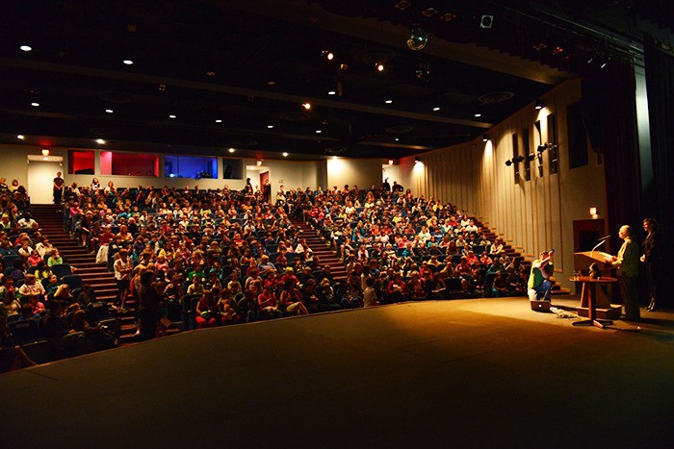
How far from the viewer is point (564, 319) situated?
19.4ft

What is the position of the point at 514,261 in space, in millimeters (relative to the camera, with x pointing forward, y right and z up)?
(10375, 4015, -827)

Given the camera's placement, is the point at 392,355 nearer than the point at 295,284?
Yes

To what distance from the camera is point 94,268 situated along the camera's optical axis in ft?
32.4

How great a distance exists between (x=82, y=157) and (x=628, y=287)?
17760mm

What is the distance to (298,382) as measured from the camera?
136 inches

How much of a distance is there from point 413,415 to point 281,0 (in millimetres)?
6057

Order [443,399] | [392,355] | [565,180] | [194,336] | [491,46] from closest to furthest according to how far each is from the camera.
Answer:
[443,399]
[392,355]
[194,336]
[491,46]
[565,180]

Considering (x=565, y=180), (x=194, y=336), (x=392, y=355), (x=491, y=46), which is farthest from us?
(x=565, y=180)

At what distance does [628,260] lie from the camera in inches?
215

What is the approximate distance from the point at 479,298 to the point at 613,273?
2379mm

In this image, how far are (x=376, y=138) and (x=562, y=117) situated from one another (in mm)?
6954

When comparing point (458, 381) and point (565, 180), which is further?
point (565, 180)

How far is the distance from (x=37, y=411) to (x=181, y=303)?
13.8ft

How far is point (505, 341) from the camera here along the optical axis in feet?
15.1

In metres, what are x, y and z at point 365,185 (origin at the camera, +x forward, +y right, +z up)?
(20.14, 1.25, 1.73)

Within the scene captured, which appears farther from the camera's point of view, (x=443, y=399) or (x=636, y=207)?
(x=636, y=207)

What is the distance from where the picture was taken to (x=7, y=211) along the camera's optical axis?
10945 millimetres

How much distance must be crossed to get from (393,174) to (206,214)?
9.92 m

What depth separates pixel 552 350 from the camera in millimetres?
4207

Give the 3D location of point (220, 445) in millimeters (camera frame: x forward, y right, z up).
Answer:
(2365, -603, -1141)

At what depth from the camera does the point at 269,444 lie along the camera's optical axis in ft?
7.74

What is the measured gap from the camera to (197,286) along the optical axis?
7.46 m
